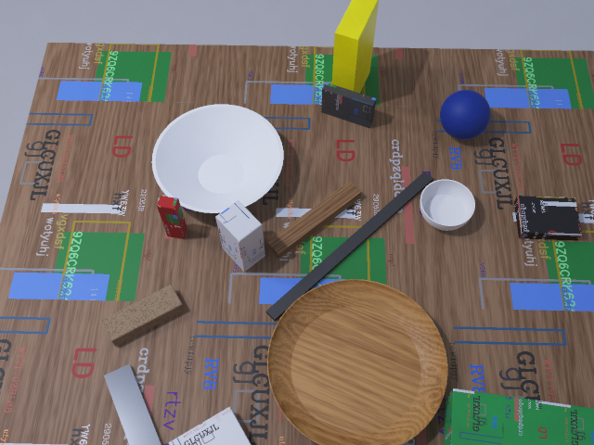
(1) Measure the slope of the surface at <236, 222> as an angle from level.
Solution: 0 degrees
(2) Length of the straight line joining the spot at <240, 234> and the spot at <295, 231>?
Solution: 3.7 inches
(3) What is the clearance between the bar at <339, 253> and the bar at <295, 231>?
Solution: 1.2 inches
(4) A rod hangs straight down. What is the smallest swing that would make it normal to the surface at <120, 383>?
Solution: 0 degrees
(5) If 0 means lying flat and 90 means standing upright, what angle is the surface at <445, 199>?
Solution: 1 degree
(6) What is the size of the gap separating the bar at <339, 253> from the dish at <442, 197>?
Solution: 0.5 inches
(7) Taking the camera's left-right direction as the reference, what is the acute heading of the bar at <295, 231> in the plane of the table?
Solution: 40 degrees
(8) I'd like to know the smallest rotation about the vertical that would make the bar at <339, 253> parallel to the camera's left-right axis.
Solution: 44 degrees
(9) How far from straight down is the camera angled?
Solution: 29 degrees
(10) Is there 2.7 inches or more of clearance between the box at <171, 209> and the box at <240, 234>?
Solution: no
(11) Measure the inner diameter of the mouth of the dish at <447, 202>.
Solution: 2.4 inches
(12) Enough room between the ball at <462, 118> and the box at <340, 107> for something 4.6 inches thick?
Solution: no
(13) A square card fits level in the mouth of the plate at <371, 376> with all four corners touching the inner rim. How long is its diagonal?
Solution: 7.4 inches
